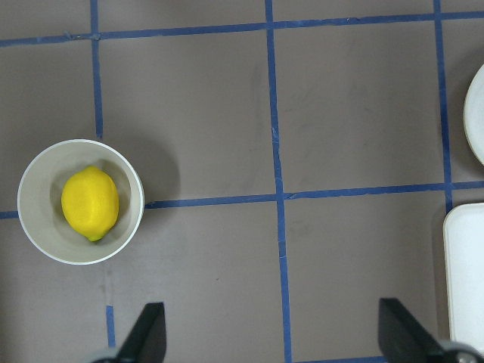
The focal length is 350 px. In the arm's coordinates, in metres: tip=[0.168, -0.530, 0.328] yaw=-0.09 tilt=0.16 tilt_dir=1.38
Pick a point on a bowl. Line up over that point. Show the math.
Bowl: pixel (48, 230)
Spot straight below the gripper: (250, 234)
Gap right in the image ≈ -0.256 m
Gap up in the image ≈ 0.017 m
Image right, in the arm's axes = (cos(yaw), sin(yaw)) = (cos(-0.09), sin(-0.09)) = (0.996, -0.090)
Image up, in the arm's axes = (-sin(yaw), cos(yaw)) = (0.090, 0.996)
Move = gap right × image right + gap up × image up = -0.256 × (0.996, -0.090) + 0.017 × (0.090, 0.996) = (-0.253, 0.040) m
New position = tip + move = (0.168, -0.530) + (-0.253, 0.040) = (-0.085, -0.490) m
Distance to move = √((-0.253)² + 0.040²) = 0.256 m
Lined up to begin with (within 0.02 m)? 0.256 ≥ 0.02, so no
